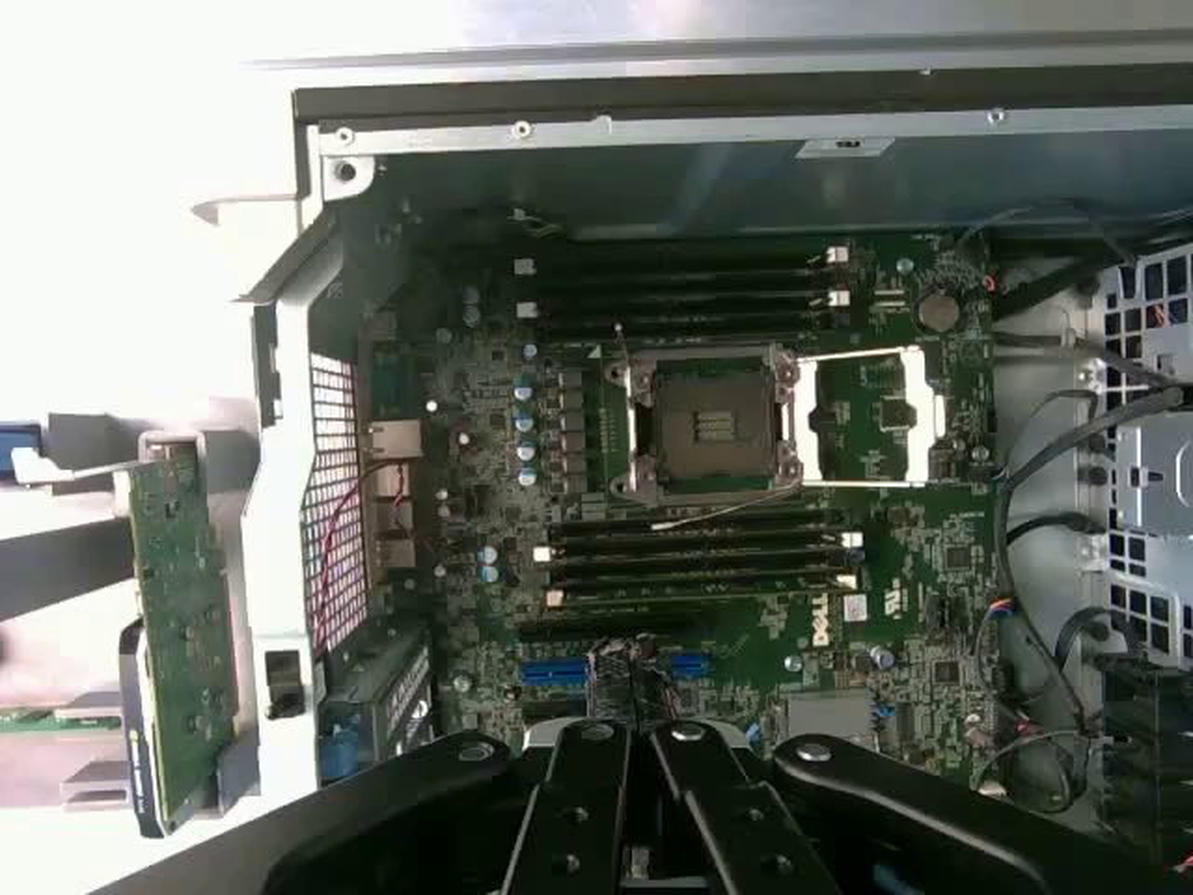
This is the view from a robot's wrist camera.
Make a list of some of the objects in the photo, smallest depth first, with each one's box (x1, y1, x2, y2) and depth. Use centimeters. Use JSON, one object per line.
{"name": "green motherboard", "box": [121, 442, 237, 835], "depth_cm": 31.0}
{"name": "black cable", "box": [994, 330, 1174, 388], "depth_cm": 35.3}
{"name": "black cable", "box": [1053, 606, 1145, 668], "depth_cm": 35.3}
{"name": "black cable", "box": [1001, 740, 1090, 815], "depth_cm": 35.7}
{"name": "green motherboard", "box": [362, 235, 995, 781], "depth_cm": 35.9}
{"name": "black cable", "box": [1007, 511, 1105, 544], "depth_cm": 37.6}

